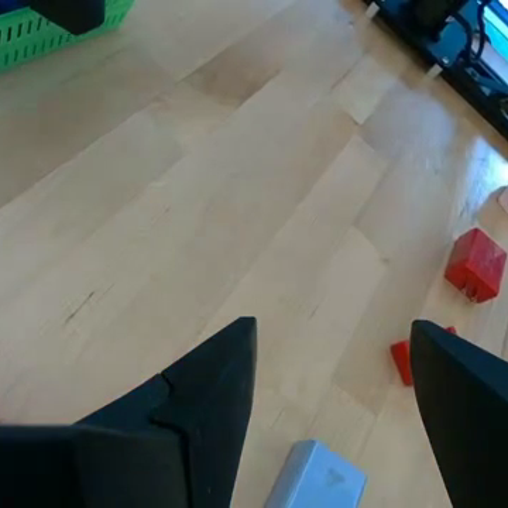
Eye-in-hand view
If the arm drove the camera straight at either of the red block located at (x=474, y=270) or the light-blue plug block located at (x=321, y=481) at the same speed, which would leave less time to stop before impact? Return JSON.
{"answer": "the light-blue plug block"}
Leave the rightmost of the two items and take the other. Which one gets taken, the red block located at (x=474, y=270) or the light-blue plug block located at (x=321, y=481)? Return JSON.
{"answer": "the light-blue plug block"}
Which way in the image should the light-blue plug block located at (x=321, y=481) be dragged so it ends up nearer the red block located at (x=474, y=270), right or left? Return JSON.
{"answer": "right"}
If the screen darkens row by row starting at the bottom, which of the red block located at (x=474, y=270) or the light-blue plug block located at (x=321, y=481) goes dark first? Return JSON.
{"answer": "the light-blue plug block"}
